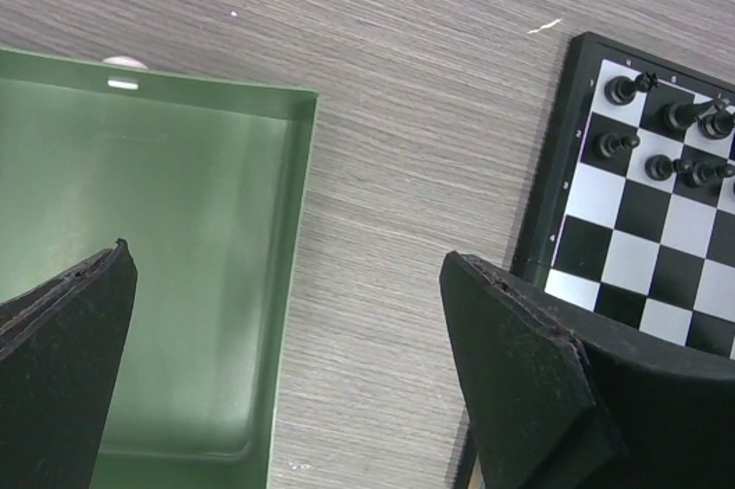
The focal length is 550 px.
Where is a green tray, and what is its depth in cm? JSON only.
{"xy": [18, 160], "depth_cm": 28.6}
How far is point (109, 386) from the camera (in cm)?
12.9
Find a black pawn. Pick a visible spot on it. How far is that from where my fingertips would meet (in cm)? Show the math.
Where the fingertips would meet: at (290, 268), depth ≈ 14.9 cm
Black pawn: at (621, 90), depth ≈ 31.8 cm
Forward = object depth - fingertip depth = 31.8 - 14.9 = 16.9 cm
Right of the fingertips ≈ 19.1 cm
Down from the fingertips ≈ -8.3 cm
Total distance = sqrt(forward^2 + right^2 + down^2) = sqrt(16.9^2 + 19.1^2 + (-8.3)^2) = 26.8 cm
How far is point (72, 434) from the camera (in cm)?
10.7
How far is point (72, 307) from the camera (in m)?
0.108
